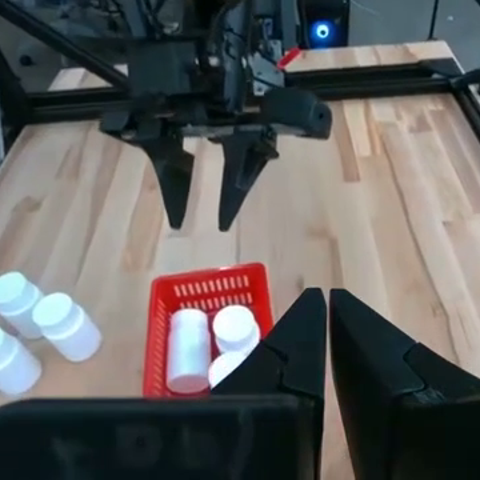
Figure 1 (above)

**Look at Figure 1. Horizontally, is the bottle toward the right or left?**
left

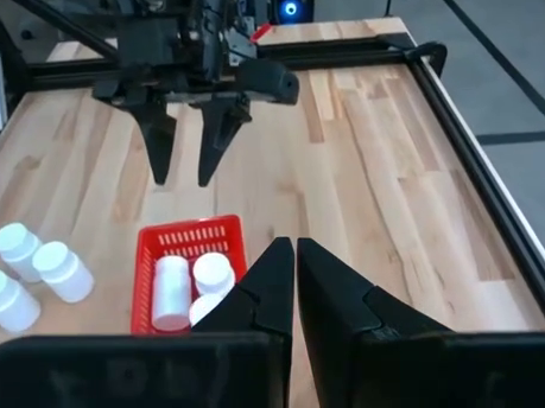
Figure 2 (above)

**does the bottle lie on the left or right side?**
left

